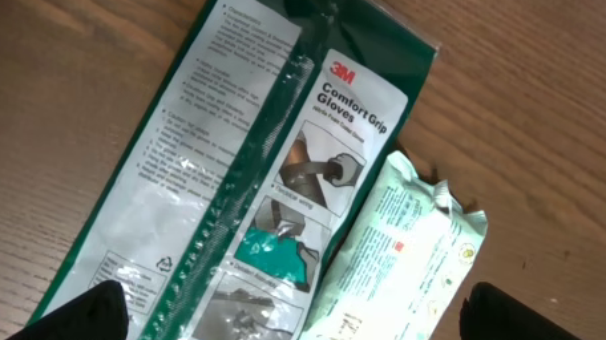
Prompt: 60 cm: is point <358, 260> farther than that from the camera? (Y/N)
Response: N.

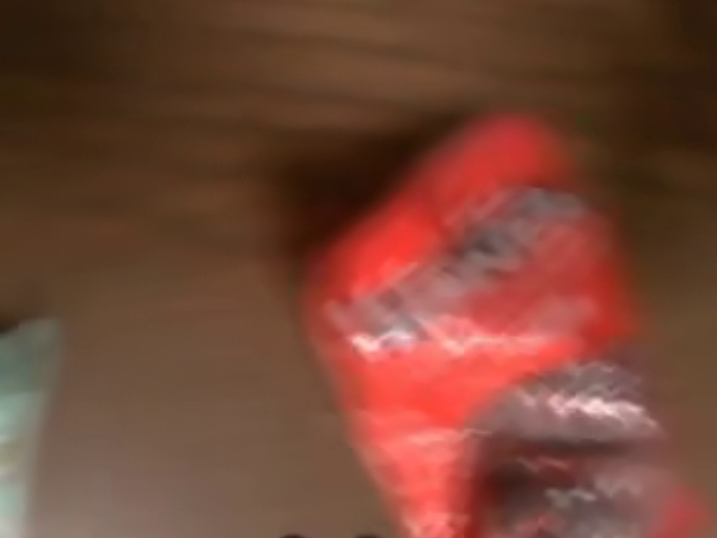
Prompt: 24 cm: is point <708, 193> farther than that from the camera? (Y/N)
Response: Y.

